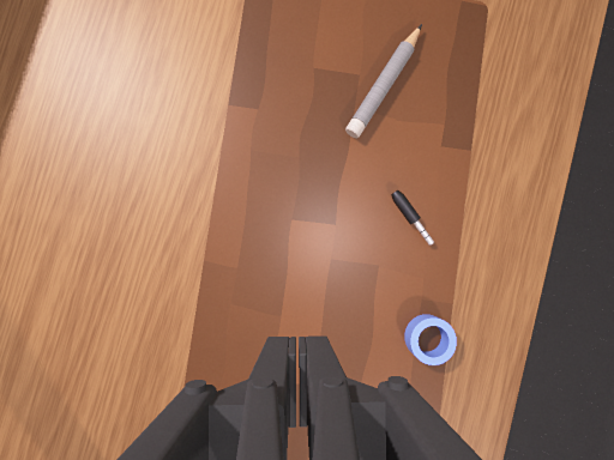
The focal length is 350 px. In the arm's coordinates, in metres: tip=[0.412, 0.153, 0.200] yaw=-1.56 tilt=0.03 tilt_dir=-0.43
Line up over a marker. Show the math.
Marker: pixel (383, 85)
Going straight down, the gripper lands at: (294, 287)
Offset right in the picture ≈ 0.094 m
Offset up in the picture ≈ 0.212 m
Picture right, in the arm's axes = (cos(yaw), sin(yaw)) = (cos(-1.56), sin(-1.56)) = (0.011, -1.000)
Picture up, in the arm's axes = (-sin(yaw), cos(yaw)) = (1.000, 0.011)
Move = offset right × picture right + offset up × picture up = 0.094 × (0.011, -1.000) + 0.212 × (1.000, 0.011) = (0.213, -0.092) m
Target = tip + move = (0.412, 0.153) + (0.213, -0.092) = (0.625, 0.061) m
Length of the move = √(0.213² + (-0.092)²) = 0.232 m
Lined up already (within 0.02 m)? 0.232 ≥ 0.02, so no
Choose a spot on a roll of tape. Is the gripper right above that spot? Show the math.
Roll of tape: pixel (443, 346)
Going straight down, the gripper lands at: (294, 287)
Offset right in the picture ≈ 0.154 m
Offset up in the picture ≈ -0.062 m
Picture right, in the arm's axes = (cos(yaw), sin(yaw)) = (cos(-1.56), sin(-1.56)) = (0.011, -1.000)
Picture up, in the arm's axes = (-sin(yaw), cos(yaw)) = (1.000, 0.011)
Move = offset right × picture right + offset up × picture up = 0.154 × (0.011, -1.000) + (-0.062) × (1.000, 0.011) = (-0.060, -0.155) m
Target = tip + move = (0.412, 0.153) + (-0.060, -0.155) = (0.352, -0.002) m
Length of the move = √((-0.060)² + (-0.155)²) = 0.166 m
Lined up (within 0.02 m)? 0.166 ≥ 0.02, so no
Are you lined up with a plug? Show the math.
Plug: pixel (410, 213)
Going straight down, the gripper lands at: (294, 287)
Offset right in the picture ≈ 0.122 m
Offset up in the picture ≈ 0.078 m
Picture right, in the arm's axes = (cos(yaw), sin(yaw)) = (cos(-1.56), sin(-1.56)) = (0.011, -1.000)
Picture up, in the arm's axes = (-sin(yaw), cos(yaw)) = (1.000, 0.011)
Move = offset right × picture right + offset up × picture up = 0.122 × (0.011, -1.000) + 0.078 × (1.000, 0.011) = (0.079, -0.121) m
Target = tip + move = (0.412, 0.153) + (0.079, -0.121) = (0.491, 0.032) m
Length of the move = √(0.079² + (-0.121)²) = 0.145 m
Lined up (within 0.02 m)? 0.145 ≥ 0.02, so no
